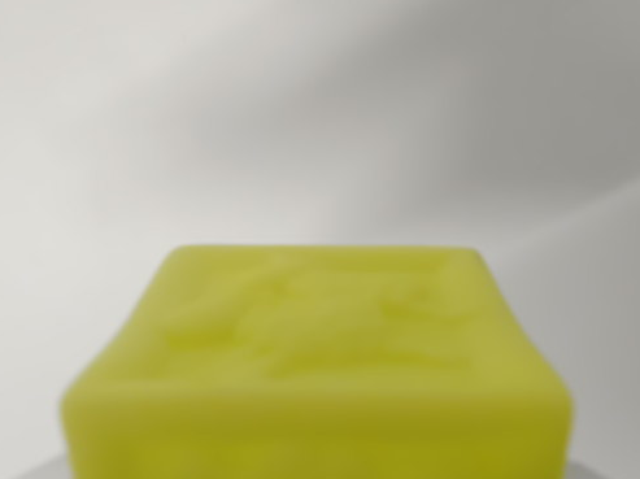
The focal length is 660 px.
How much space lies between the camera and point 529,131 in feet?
0.735

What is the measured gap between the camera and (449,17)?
0.703ft

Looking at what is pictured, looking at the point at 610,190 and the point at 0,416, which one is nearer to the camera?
the point at 610,190

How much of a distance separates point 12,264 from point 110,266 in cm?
3.6

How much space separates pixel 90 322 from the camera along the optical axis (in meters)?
0.247

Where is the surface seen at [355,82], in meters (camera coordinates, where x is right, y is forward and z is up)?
(0.012, 0.221, 0.053)

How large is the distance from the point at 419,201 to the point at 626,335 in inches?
3.68

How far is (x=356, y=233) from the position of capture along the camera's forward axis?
235mm

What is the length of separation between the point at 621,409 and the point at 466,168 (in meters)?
0.114

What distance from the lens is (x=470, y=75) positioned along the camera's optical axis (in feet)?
0.720

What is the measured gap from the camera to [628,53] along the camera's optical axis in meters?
0.216

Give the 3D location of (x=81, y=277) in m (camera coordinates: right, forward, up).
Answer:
(-0.087, 0.242, -0.014)

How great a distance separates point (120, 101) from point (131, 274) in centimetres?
6.2

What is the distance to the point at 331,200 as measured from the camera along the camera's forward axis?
0.232 m

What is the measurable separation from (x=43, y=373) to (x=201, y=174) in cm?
10.1

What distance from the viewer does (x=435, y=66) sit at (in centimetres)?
21.9

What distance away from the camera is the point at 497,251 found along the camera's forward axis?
9.30 inches

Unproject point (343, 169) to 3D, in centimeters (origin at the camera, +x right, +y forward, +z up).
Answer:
(0.8, 22.9, 2.4)

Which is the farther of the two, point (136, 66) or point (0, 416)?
point (0, 416)

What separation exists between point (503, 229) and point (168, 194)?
0.392 feet
